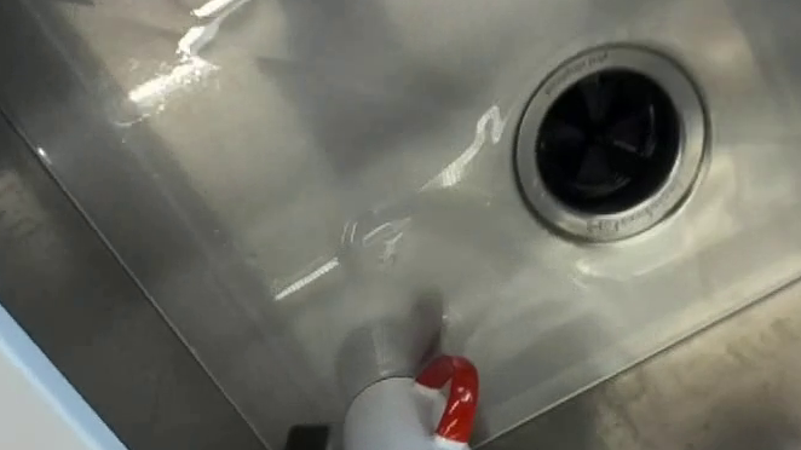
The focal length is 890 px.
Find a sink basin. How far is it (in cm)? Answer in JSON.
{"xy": [217, 108], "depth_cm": 49.4}
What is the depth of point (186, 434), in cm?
48.8
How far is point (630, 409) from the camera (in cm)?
59.6
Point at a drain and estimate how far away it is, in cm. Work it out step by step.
Position in the image: (610, 134)
Endpoints: (611, 47), (611, 240)
Apparent size = 240 - 47 = 193 px
True size ≈ 11.4 cm
Depth = focal length × true size / apparent size = 890 × 11.4 / 193 = 52.6 cm
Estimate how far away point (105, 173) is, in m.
0.50
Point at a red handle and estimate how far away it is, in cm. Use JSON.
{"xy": [448, 374], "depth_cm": 54.1}
